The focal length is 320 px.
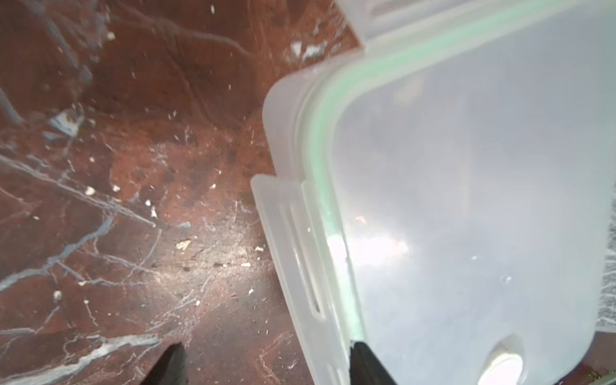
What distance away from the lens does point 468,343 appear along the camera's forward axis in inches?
6.05

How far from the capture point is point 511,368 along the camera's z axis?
17.8 cm

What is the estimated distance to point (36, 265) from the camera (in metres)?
0.135

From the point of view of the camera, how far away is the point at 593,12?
0.122m

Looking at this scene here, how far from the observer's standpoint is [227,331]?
0.621 feet

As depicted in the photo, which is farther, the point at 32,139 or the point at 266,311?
the point at 266,311

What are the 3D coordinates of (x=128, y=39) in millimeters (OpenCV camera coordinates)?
(-76, -61, 124)

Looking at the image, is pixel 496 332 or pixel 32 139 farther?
pixel 496 332

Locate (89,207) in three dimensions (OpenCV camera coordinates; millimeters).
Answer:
(-102, 7, 137)

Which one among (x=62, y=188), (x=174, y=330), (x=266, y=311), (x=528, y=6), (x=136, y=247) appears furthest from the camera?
(x=266, y=311)

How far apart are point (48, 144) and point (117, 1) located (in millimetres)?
64

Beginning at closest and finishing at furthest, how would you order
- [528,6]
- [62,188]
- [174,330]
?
[528,6] → [62,188] → [174,330]

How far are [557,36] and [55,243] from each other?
21.5 centimetres

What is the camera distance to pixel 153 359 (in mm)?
175

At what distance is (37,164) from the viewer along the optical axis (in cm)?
12.3

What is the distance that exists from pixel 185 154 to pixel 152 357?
0.368ft

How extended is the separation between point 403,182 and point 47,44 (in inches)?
5.69

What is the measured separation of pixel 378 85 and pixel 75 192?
5.31 inches

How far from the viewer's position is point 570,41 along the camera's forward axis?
12.2 cm

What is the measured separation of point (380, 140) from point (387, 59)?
2.2 centimetres

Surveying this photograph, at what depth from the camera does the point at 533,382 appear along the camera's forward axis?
194 mm

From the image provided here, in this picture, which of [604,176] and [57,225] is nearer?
[57,225]

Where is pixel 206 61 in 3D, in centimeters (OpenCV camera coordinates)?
(-4.7, -5.6, 13.9)
